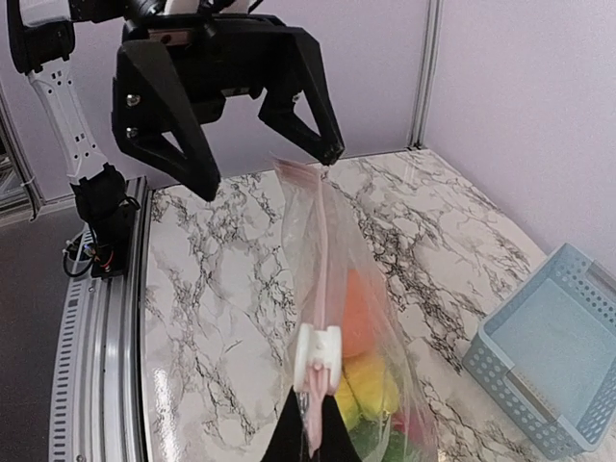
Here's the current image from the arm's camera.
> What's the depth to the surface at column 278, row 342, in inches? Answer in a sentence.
The camera is separated from the surface at column 278, row 342 by 16 in.
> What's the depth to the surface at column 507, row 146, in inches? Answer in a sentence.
The camera is separated from the surface at column 507, row 146 by 23 in.
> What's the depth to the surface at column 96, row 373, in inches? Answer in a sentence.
The camera is separated from the surface at column 96, row 373 by 14 in.
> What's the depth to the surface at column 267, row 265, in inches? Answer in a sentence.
The camera is separated from the surface at column 267, row 265 by 20 in.
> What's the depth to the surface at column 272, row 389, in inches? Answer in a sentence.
The camera is separated from the surface at column 272, row 389 by 14 in.
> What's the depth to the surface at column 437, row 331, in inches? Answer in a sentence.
The camera is separated from the surface at column 437, row 331 by 16 in.
